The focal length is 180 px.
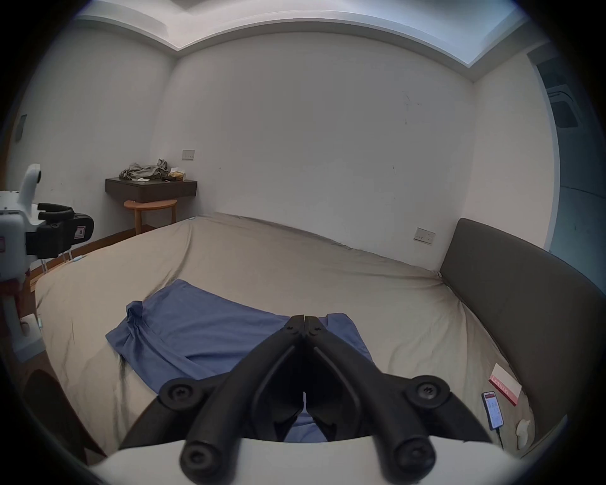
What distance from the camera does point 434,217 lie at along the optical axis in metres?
1.14

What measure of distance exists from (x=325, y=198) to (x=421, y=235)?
81.0 centimetres

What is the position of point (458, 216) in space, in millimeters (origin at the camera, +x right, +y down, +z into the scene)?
(1256, -215, 1081)

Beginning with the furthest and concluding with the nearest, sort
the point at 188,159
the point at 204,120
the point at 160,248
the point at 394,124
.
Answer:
1. the point at 188,159
2. the point at 204,120
3. the point at 394,124
4. the point at 160,248

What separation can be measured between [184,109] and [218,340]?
2129 mm

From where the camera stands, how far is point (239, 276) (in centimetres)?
67.9

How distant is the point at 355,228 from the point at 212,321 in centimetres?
113.7

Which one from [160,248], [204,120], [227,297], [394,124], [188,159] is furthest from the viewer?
[188,159]

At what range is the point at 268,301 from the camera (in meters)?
0.58

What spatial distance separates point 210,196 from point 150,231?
74.6 centimetres

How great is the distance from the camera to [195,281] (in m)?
0.57

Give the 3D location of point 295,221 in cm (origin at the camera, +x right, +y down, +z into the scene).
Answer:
(-5.4, -16.6, 138.5)

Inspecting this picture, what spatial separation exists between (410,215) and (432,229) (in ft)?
0.74

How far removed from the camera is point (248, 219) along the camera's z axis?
56.15 inches

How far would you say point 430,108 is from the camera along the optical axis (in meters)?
0.89

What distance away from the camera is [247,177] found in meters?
1.36

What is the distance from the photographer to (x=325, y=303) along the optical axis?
0.64 metres

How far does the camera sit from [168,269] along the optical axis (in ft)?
1.90

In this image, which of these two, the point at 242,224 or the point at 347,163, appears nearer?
the point at 347,163

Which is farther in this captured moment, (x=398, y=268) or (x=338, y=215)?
(x=338, y=215)

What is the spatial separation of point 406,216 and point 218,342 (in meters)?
1.36

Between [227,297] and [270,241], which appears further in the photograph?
[270,241]

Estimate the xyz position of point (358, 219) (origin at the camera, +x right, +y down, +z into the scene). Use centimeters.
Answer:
(41.5, -17.4, 128.2)
